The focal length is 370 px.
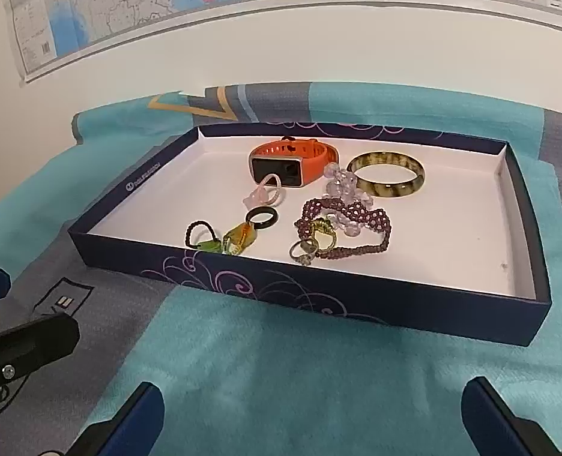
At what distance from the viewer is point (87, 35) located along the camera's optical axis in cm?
47.8

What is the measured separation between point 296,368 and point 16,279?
0.843ft

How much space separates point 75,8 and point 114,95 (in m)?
0.179

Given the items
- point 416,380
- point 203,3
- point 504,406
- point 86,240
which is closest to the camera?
point 504,406

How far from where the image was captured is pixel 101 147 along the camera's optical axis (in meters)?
0.494

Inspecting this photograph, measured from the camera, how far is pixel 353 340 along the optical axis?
6.49 inches

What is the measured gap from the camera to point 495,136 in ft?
1.058

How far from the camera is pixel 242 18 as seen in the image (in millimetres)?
387

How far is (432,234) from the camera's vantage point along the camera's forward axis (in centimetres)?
21.9

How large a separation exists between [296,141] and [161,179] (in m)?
0.126

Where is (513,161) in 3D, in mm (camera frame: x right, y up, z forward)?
(172, 57, 234)

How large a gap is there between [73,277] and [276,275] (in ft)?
0.550

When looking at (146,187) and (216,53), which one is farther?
(216,53)

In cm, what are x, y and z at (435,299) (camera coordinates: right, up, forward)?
(6.6, -3.0, 14.6)

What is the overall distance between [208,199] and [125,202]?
0.231 ft

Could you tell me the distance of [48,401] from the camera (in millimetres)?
156

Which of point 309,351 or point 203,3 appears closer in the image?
point 309,351

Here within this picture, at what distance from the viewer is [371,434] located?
0.126 metres

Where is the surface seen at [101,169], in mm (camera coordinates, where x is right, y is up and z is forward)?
(-221, 78, 413)

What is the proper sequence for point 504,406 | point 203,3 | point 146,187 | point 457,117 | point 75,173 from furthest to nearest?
point 75,173 → point 203,3 → point 457,117 → point 146,187 → point 504,406

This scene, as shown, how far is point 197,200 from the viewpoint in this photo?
294 millimetres

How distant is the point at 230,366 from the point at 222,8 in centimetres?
40.4

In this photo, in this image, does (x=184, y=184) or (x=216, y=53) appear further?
(x=216, y=53)
